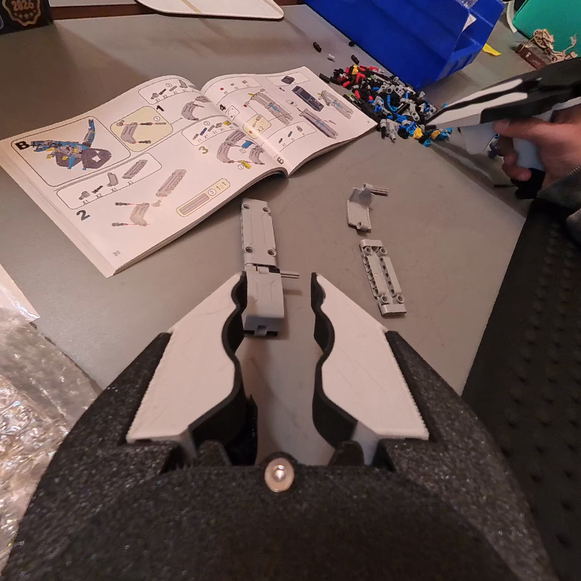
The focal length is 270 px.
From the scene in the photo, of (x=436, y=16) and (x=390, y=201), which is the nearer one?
(x=390, y=201)

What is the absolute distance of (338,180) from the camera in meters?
0.289

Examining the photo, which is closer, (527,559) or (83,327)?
(527,559)

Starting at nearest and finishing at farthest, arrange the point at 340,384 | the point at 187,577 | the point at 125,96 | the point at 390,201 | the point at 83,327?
the point at 187,577, the point at 340,384, the point at 83,327, the point at 125,96, the point at 390,201

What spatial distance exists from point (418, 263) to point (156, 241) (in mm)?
234

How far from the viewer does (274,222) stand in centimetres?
23.3

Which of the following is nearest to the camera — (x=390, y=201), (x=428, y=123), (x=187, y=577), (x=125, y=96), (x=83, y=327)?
(x=187, y=577)

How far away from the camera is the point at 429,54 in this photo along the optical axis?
16.63 inches

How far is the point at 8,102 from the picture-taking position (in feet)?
0.662

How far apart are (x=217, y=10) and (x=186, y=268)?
39.7 cm

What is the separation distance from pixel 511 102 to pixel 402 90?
0.149 m

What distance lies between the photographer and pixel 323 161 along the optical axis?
0.972 ft

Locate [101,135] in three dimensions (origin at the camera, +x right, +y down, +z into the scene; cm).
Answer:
(-14.4, -11.8, 20.6)

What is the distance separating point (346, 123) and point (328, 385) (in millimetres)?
356

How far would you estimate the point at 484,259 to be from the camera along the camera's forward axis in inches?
12.09

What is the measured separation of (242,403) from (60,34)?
15.01 inches

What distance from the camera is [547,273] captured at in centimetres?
29.7

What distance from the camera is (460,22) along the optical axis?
0.380 m

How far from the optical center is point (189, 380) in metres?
0.073

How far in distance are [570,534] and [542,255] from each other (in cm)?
26.9

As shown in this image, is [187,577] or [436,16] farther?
[436,16]

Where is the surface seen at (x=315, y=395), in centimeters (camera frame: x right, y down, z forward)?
(0.8, 3.2, 8.0)

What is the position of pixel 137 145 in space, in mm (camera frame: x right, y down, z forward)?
(-119, -112, 209)
